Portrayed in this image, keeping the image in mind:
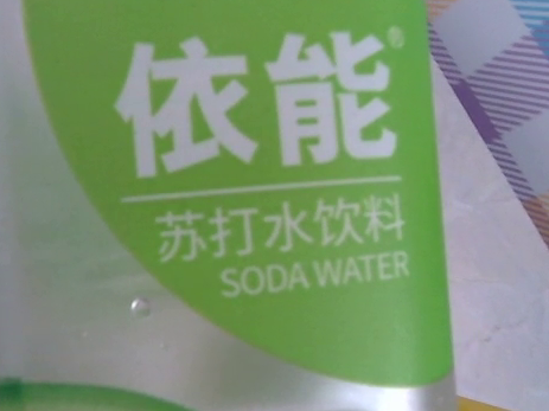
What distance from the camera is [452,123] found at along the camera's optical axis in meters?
0.533

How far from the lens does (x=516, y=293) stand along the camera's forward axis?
470 millimetres

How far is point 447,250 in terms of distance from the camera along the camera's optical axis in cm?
43.9

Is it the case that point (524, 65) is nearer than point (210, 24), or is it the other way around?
point (210, 24)

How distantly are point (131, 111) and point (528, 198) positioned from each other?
657 millimetres

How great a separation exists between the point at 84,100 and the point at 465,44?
656 mm

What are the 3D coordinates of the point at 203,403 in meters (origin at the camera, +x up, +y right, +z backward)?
(-0.019, -0.007, -0.044)

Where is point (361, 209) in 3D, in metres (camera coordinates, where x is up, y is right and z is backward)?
(0.000, 0.008, -0.046)

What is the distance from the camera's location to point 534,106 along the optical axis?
57.8 cm

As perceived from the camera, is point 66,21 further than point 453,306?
No

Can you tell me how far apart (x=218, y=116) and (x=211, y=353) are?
23 millimetres

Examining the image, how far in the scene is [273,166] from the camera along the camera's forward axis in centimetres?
4.6

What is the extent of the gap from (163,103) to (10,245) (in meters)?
0.021

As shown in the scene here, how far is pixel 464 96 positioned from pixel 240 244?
657mm

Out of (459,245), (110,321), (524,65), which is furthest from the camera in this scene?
(524,65)

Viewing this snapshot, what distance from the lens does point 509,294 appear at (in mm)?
462

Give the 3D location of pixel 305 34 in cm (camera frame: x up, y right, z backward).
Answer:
(1.7, 0.3, -4.7)

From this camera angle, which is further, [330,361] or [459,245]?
[459,245]

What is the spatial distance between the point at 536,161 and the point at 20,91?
648mm

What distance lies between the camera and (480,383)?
1.276 feet

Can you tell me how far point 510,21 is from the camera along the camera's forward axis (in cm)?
57.2

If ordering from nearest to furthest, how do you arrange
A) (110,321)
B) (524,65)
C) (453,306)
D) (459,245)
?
(110,321), (453,306), (459,245), (524,65)

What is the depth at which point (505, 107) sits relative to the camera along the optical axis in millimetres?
601
